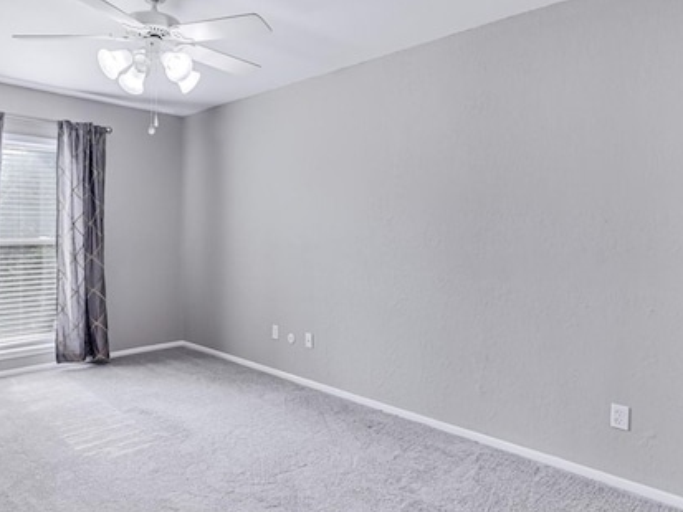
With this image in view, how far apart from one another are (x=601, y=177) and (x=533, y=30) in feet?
2.96

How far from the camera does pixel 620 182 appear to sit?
2.76 m

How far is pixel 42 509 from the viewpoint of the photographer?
2227 mm

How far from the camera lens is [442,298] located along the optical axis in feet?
11.3

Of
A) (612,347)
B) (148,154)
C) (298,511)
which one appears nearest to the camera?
(298,511)

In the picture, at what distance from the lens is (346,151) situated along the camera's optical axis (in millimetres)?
3930

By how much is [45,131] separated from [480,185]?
3671 mm

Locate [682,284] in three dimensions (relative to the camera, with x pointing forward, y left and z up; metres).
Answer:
(2.62, -1.54, -0.13)

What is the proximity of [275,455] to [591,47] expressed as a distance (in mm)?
2742

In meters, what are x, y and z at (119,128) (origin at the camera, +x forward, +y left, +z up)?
(4.80, 2.16, 1.25)

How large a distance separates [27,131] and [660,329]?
15.4 ft

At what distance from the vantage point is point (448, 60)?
3.34 meters

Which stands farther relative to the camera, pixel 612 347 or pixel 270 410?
pixel 270 410

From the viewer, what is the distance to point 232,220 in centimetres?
484

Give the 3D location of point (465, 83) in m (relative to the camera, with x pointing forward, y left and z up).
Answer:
(3.28, -0.74, 1.06)

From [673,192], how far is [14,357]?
15.5ft

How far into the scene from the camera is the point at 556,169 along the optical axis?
296 cm

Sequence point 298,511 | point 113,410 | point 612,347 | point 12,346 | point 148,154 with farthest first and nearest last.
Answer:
point 148,154 > point 12,346 > point 113,410 > point 612,347 > point 298,511

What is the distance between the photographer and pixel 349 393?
395cm

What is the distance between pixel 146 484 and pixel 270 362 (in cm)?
207

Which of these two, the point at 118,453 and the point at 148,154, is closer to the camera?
the point at 118,453

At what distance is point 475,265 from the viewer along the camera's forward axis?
10.8 feet

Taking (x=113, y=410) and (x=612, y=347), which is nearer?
(x=612, y=347)
